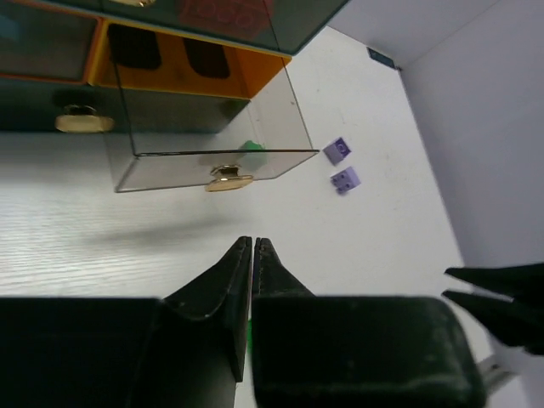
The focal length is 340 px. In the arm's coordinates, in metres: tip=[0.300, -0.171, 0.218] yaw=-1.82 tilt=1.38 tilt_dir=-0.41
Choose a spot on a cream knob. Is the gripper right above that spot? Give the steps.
Cream knob: pixel (228, 178)
Where the gripper would land: (118, 303)
Offset right in the picture ≈ 0.033 m
Offset up in the picture ≈ 0.083 m
Picture right, in the arm's axes = (cos(yaw), sin(yaw)) = (cos(-1.82), sin(-1.82)) = (-0.247, -0.969)
Picture up, in the arm's axes = (-sin(yaw), cos(yaw)) = (0.969, -0.247)
Move = offset right · picture right + offset up · picture up = 0.033 · (-0.247, -0.969) + 0.083 · (0.969, -0.247) = (0.072, -0.052) m
New position = tip + move = (0.300, -0.171) + (0.072, -0.052) = (0.372, -0.223) m
Length of the move = √(0.072² + (-0.052)²) = 0.089 m
Lined up (within 0.02 m)? 0.089 ≥ 0.02, so no
